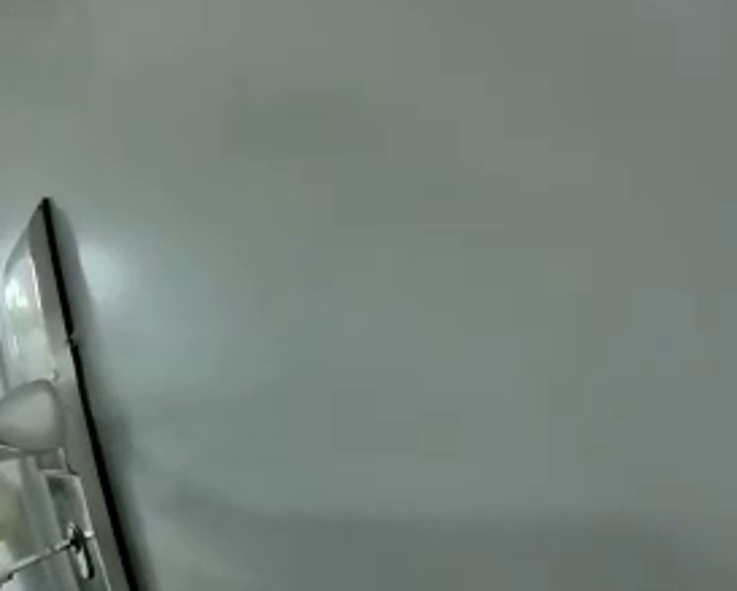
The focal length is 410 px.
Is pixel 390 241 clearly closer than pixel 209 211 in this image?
Yes

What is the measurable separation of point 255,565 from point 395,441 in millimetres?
72

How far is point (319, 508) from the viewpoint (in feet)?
0.340

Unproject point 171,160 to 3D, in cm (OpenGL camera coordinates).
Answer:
(-6.3, 5.0, -13.4)

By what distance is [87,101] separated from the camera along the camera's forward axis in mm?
163

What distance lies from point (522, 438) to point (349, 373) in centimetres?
4.2

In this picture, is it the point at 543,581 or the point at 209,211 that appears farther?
the point at 209,211

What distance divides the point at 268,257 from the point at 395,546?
3.28 inches

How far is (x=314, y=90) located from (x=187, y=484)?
13.6 cm

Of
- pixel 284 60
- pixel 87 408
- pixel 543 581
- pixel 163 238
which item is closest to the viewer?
pixel 543 581

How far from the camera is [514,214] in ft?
0.283

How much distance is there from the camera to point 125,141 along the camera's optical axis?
14.7 cm

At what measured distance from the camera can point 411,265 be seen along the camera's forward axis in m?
0.095

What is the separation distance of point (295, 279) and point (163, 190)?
2.64 inches

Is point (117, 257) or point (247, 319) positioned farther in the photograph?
point (117, 257)

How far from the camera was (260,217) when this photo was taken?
11.5 centimetres

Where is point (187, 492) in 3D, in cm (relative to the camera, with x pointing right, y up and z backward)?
(-6.6, -7.4, -13.2)

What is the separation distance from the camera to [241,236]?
0.389 feet

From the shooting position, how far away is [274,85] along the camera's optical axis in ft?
0.370

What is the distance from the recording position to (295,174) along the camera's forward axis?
11.0 cm

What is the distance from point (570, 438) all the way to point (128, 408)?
162mm

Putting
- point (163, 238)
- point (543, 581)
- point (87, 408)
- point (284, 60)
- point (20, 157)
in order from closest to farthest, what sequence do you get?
point (543, 581) → point (284, 60) → point (163, 238) → point (87, 408) → point (20, 157)

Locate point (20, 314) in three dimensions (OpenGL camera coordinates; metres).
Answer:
(-0.203, 0.002, -0.189)
